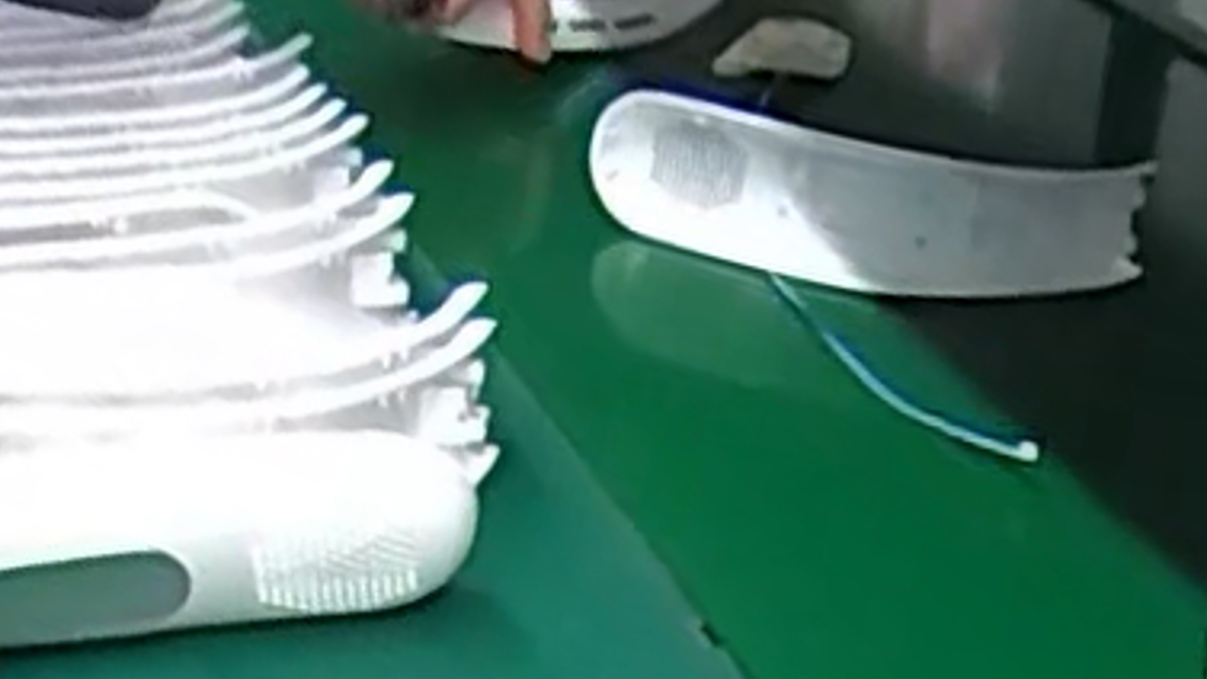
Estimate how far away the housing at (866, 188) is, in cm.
69.6
